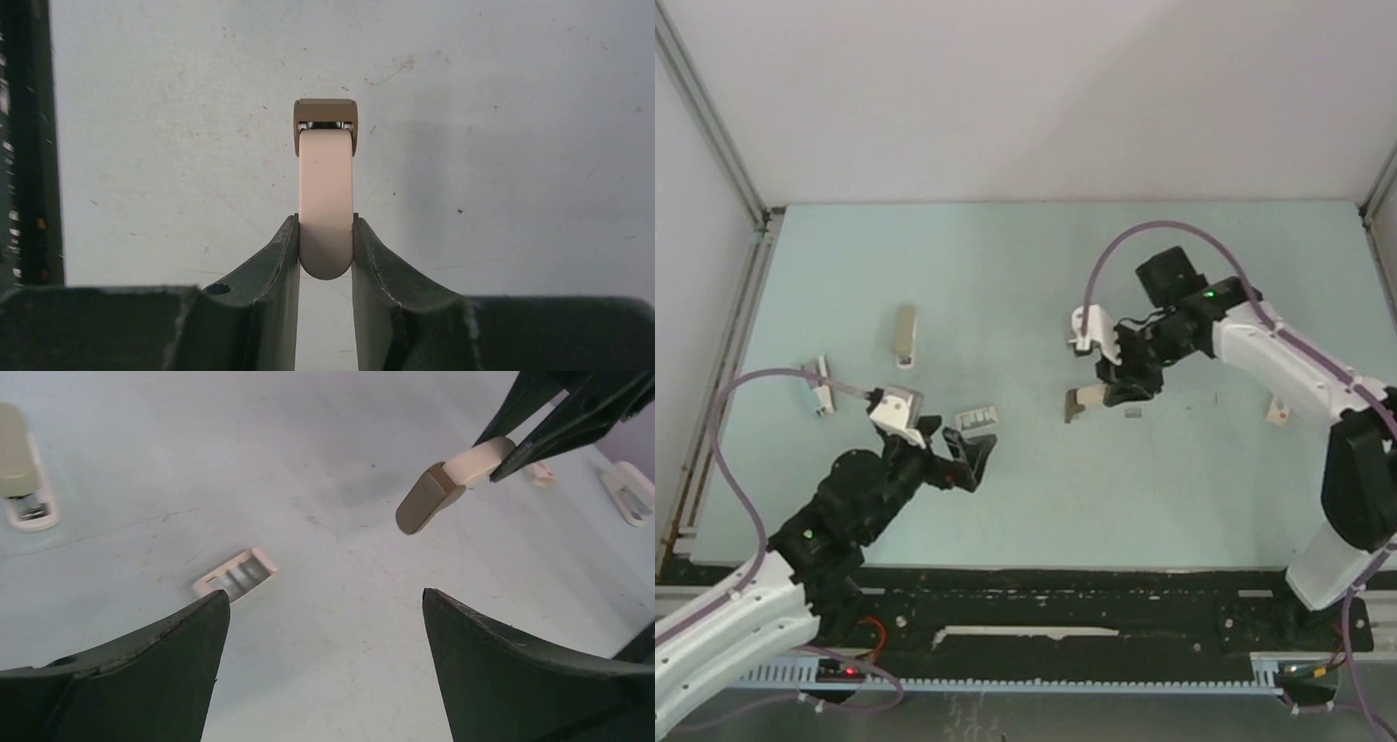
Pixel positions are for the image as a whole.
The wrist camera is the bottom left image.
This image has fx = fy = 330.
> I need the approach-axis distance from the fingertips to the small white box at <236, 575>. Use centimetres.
Approx. 9.0cm.
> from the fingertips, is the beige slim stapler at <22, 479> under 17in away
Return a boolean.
True
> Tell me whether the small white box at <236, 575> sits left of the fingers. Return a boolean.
True
